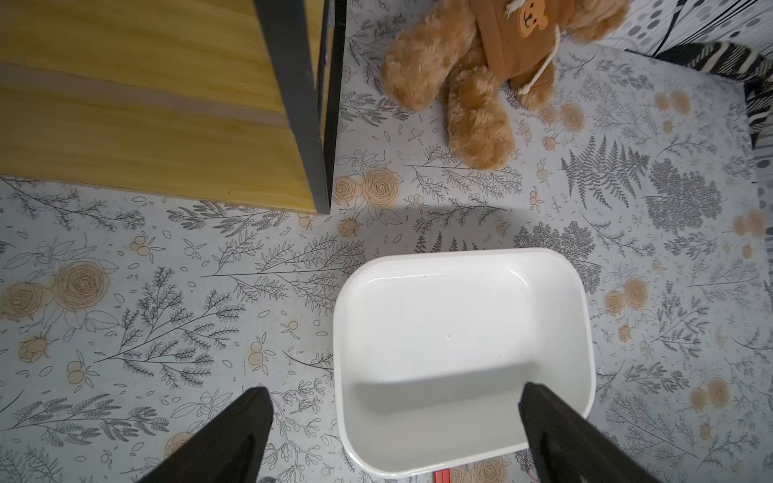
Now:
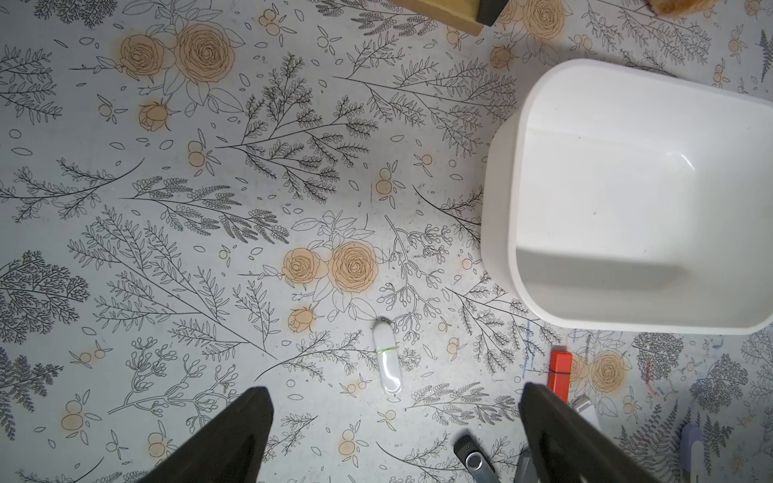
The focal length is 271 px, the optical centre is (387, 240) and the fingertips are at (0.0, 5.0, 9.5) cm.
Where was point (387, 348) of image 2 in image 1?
out of view
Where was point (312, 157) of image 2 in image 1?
[186, 349]
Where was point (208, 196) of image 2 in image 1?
[88, 408]
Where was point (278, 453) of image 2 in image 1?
out of view
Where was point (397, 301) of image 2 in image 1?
[279, 458]
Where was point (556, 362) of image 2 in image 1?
[436, 477]
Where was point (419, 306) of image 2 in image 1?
[301, 457]
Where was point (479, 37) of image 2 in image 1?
[327, 216]
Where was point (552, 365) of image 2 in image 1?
[434, 479]
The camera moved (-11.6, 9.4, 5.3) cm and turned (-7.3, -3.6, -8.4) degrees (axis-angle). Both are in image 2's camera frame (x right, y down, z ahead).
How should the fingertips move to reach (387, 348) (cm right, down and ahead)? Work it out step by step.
Match in image 1: out of view, so can't triangulate
Depth by eye ≈ 21.8 cm
Right of the camera ≈ 0.0 cm
Down from the camera ≈ 8.2 cm
Offset = (right, down, depth) − fingertips = (0.0, 8.2, 21.8) − (0.0, 5.0, 9.5) = (0.0, 3.2, 12.3) cm
Is that point where the fingertips would close? no
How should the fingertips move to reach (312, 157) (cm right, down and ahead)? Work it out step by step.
Match in image 1: (186, 349)
Lens distortion: small, but non-square pixels can throw off triangulation
Depth by eye ≈ 21.0 cm
Right of the camera ≈ -5.8 cm
Down from the camera ≈ -6.0 cm
Offset = (right, down, depth) − fingertips = (-5.8, -6.0, 21.0) − (0.0, 5.0, 9.5) = (-5.8, -11.0, 11.5) cm
Is that point where the fingertips would close? no
